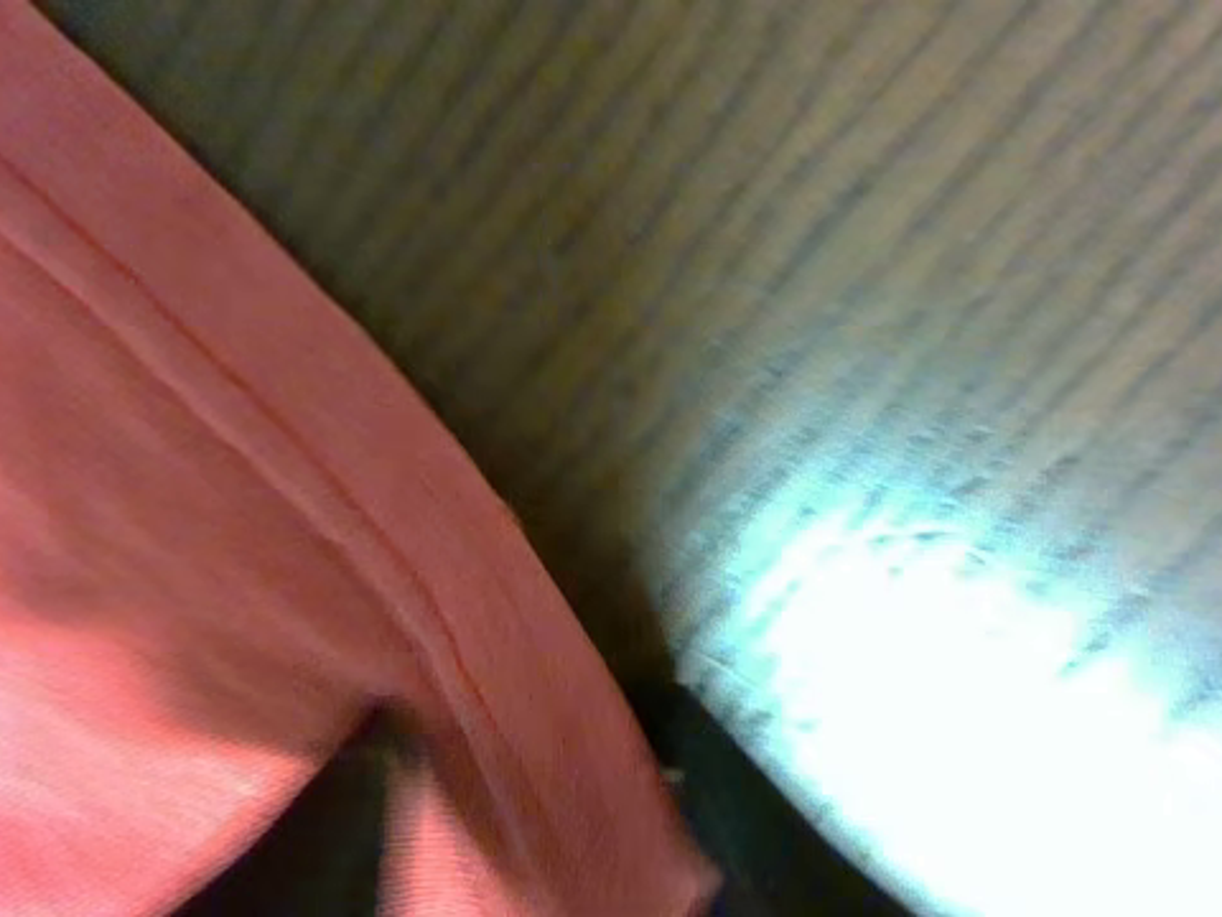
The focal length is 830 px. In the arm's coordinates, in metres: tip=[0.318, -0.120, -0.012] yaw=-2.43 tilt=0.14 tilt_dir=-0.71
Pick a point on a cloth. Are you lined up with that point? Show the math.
Cloth: pixel (120, 536)
Going straight down, the gripper lands at: (528, 758)
Gap right in the image ~ -0.042 m
Gap up in the image ~ 0.027 m
Image right, in the arm's axes = (cos(yaw), sin(yaw)) = (cos(-2.43), sin(-2.43)) = (-0.757, -0.653)
Image up, in the arm's axes = (-sin(yaw), cos(yaw)) = (0.653, -0.757)
Move = gap right * image right + gap up * image up = -0.042 * (-0.757, -0.653) + 0.027 * (0.653, -0.757) = (0.049, 0.007) m
Goal = tip + move = (0.318, -0.120) + (0.049, 0.007) = (0.367, -0.113) m
Distance to move = sqrt(0.049**2 + 0.007**2) = 0.049 m
Lined up (within 0.02 m)? 0.049 >= 0.02, so no
